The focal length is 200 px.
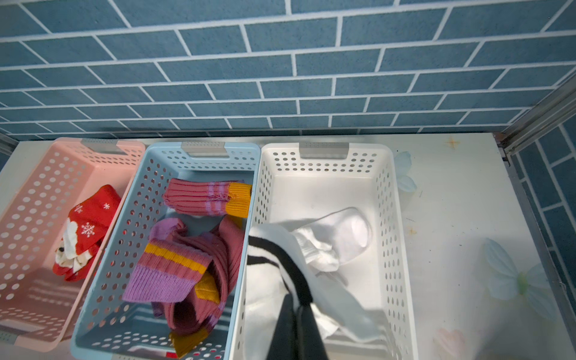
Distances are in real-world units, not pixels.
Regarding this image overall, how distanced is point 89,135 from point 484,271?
87.3cm

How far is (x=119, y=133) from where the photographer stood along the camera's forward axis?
0.498 meters

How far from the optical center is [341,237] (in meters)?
0.351

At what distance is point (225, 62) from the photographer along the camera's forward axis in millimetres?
322

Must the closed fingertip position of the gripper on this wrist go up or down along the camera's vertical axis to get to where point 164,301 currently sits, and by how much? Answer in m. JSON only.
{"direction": "down", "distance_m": 0.093}

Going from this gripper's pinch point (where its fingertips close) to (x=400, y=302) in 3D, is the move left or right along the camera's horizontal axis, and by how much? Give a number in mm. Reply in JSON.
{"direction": "right", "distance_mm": 138}

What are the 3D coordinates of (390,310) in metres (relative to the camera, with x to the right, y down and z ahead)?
(0.141, 0.164, 0.287)

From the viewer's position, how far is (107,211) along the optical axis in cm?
36.3

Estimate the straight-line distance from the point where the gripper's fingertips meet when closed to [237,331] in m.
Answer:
0.201

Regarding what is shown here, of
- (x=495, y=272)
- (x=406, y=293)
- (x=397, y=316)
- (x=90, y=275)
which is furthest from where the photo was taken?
(x=495, y=272)

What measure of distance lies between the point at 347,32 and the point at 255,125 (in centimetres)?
24.7

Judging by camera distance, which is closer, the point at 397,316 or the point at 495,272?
the point at 397,316

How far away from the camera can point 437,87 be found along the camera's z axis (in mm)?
332

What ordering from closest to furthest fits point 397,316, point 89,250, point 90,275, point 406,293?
point 406,293, point 397,316, point 90,275, point 89,250

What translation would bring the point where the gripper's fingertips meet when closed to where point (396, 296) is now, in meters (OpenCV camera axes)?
(0.140, 0.086, 0.174)

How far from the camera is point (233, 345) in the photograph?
0.239 m

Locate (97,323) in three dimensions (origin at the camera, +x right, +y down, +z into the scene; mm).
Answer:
(-273, 179, 284)

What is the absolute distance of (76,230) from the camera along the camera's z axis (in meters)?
0.353

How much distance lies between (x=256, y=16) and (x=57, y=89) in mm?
414

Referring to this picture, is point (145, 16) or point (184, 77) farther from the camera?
point (184, 77)

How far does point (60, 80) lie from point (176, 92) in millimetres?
201

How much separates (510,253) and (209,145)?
1.725ft

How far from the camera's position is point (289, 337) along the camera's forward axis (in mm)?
69

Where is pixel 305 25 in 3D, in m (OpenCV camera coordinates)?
(0.020, -0.198, 0.268)

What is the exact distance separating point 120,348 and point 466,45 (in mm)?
585

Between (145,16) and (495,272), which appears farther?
(495,272)

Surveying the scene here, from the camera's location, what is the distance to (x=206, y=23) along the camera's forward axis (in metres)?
0.274
